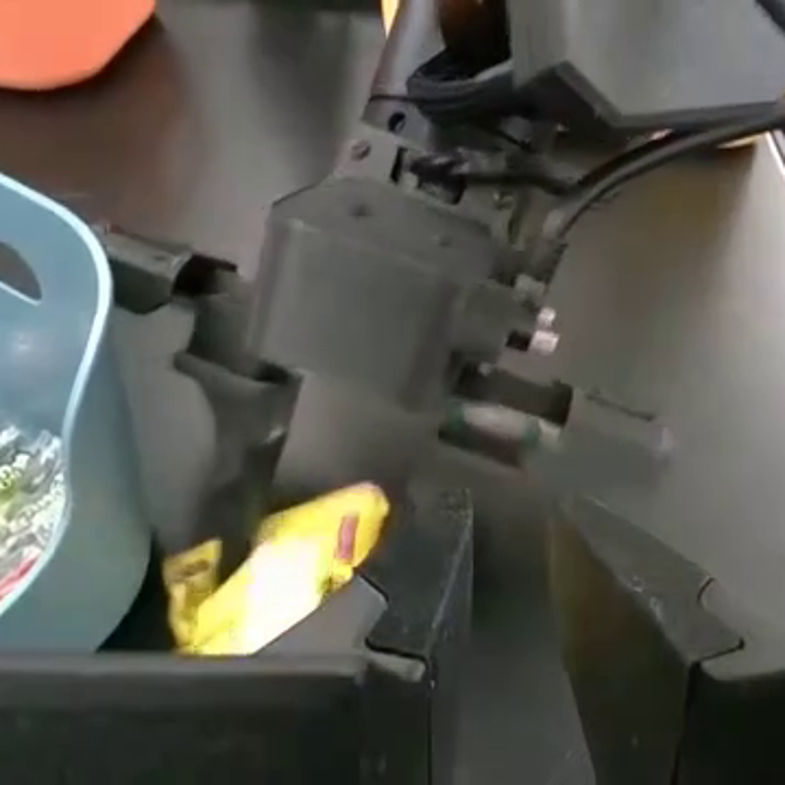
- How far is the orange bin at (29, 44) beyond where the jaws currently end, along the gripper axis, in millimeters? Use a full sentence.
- To be level with the orange bin, the gripper must still advance 342 millimeters.
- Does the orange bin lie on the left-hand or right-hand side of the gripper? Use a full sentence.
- With the gripper as reference, the orange bin sits to the left.
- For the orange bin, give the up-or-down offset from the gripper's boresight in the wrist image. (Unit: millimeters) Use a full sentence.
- In the wrist camera image, the vertical offset of the orange bin from the gripper's pointing line is 110 millimeters up.
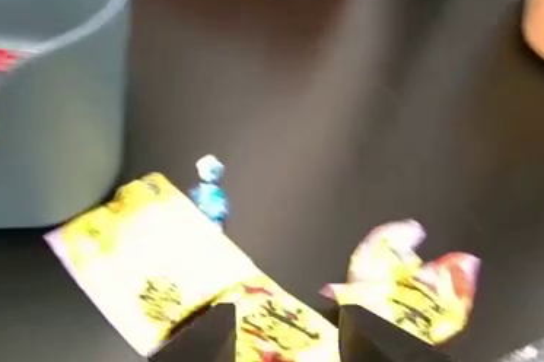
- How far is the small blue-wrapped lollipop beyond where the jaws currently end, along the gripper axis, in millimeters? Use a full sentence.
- To be level with the small blue-wrapped lollipop, the gripper must still advance 160 millimeters.
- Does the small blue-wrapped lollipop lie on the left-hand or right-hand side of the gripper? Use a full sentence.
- With the gripper as reference, the small blue-wrapped lollipop sits to the left.
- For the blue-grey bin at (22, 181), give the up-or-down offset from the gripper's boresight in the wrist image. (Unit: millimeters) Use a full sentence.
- In the wrist camera image, the vertical offset of the blue-grey bin from the gripper's pointing line is 11 millimeters up.
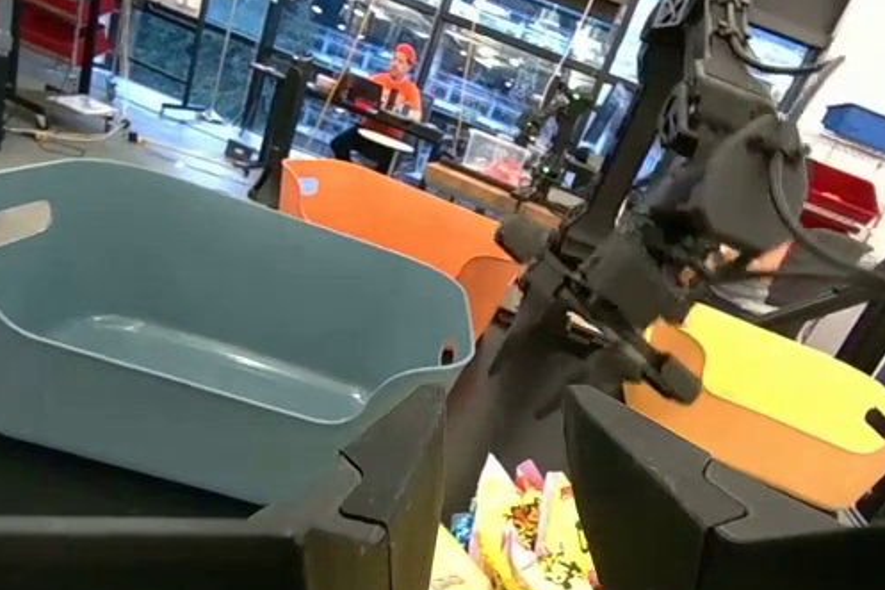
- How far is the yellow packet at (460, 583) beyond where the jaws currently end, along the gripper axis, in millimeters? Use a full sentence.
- To be level with the yellow packet at (460, 583), the gripper must still advance 138 millimeters.
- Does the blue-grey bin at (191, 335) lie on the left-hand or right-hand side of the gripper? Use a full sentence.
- With the gripper as reference, the blue-grey bin sits to the left.
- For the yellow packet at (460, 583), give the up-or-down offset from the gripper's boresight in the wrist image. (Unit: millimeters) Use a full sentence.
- In the wrist camera image, the vertical offset of the yellow packet at (460, 583) from the gripper's pointing line is 181 millimeters down.
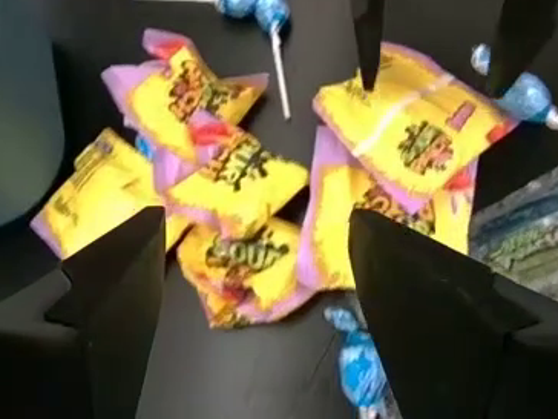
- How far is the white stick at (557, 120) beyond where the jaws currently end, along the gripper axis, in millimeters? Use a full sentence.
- To be level with the white stick at (557, 120), the gripper must still advance 119 millimeters.
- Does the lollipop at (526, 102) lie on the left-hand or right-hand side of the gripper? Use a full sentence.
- With the gripper as reference, the lollipop at (526, 102) sits to the right.
